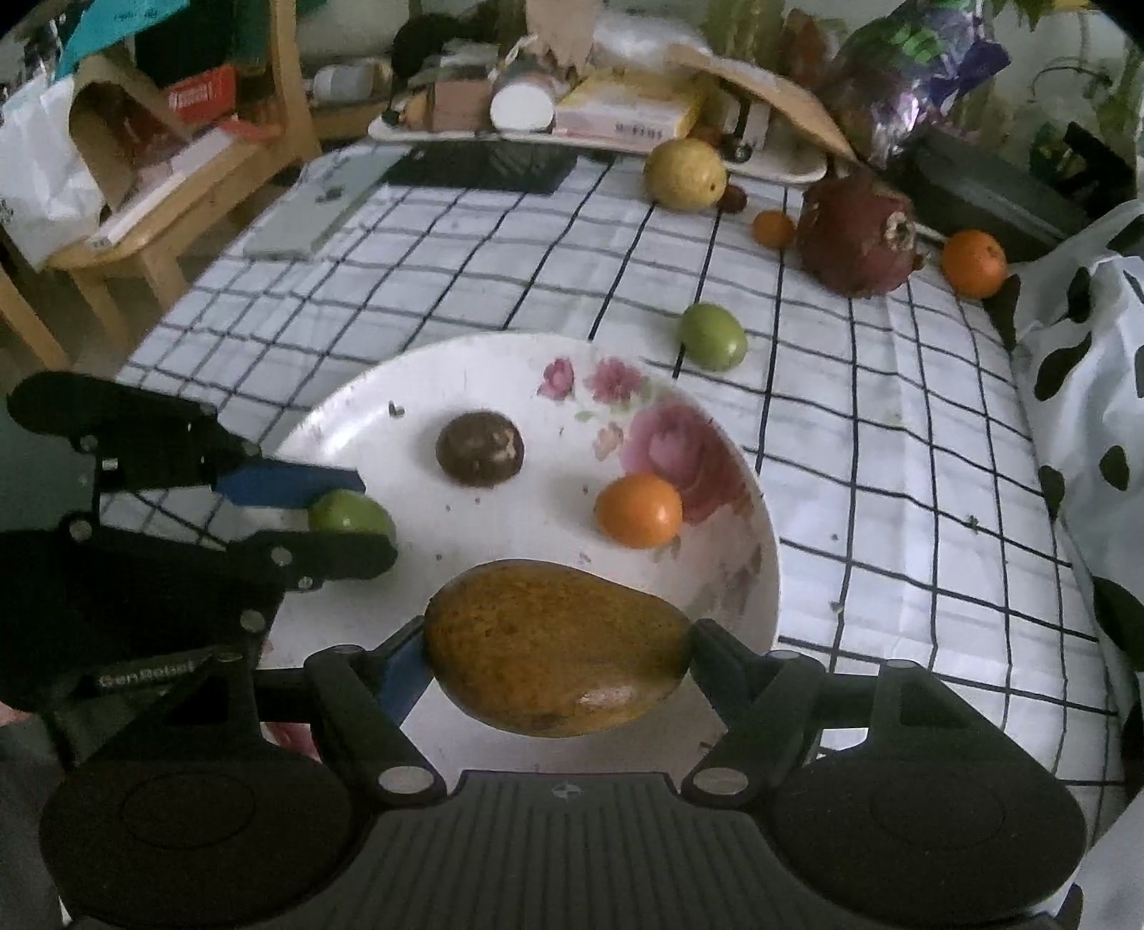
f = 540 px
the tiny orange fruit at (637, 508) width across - 3.1 centimeters
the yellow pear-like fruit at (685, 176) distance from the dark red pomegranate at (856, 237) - 11.4 centimeters
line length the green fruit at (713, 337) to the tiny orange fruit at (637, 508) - 10.3 centimeters
